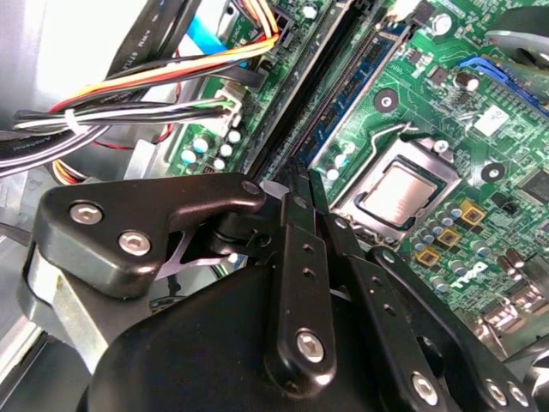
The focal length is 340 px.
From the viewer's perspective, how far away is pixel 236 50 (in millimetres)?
121

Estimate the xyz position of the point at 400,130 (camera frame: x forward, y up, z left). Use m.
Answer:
(0.172, 0.037, -0.064)

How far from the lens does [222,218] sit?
0.11 meters

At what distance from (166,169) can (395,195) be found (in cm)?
13.3

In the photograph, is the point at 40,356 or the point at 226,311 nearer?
the point at 226,311

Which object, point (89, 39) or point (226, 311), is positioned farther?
point (89, 39)

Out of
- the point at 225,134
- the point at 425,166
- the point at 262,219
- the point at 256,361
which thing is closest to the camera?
the point at 256,361

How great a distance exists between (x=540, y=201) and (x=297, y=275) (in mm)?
183

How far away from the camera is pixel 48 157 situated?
13.2cm

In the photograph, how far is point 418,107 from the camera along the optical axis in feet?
0.55

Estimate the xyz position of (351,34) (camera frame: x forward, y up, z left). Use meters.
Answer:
(0.148, 0.074, -0.034)

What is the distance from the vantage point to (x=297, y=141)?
0.18 meters

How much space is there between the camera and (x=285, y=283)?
0.08 meters

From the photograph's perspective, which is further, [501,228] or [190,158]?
[501,228]

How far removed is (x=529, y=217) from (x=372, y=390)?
0.606 feet

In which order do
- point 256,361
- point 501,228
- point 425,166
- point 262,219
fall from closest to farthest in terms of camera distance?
point 256,361 < point 262,219 < point 425,166 < point 501,228

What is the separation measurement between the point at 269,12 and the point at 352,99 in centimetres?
6.2

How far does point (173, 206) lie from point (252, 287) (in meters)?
0.03

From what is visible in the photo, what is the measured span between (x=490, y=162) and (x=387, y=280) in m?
0.12

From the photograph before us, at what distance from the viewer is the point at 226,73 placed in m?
0.12

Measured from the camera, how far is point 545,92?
128 millimetres

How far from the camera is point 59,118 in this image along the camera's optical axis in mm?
120

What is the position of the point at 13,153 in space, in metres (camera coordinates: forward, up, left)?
(0.123, 0.018, 0.095)
